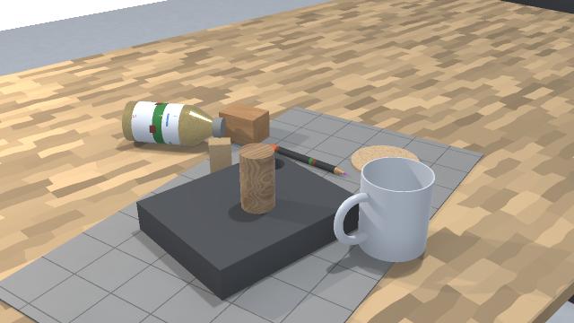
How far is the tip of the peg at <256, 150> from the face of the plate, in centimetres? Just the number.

7.0

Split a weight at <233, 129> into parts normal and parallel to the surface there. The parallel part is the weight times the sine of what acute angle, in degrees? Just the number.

90

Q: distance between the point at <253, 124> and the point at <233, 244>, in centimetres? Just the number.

30.6

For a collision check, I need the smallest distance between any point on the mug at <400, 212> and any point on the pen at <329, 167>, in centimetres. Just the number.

11.7

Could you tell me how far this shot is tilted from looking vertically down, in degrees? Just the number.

62

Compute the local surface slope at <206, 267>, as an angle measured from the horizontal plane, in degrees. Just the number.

90

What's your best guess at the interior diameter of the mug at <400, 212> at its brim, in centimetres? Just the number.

7.6

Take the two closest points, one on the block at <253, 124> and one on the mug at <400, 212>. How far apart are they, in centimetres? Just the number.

26.1

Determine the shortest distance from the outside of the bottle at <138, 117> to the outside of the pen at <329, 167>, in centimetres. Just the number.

7.1

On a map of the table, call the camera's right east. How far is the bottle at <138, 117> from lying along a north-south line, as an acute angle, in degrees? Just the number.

79

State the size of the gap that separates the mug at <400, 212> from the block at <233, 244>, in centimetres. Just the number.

0.5

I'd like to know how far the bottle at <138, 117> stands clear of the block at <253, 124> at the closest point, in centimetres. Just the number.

0.7

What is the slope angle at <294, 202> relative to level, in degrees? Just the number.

0

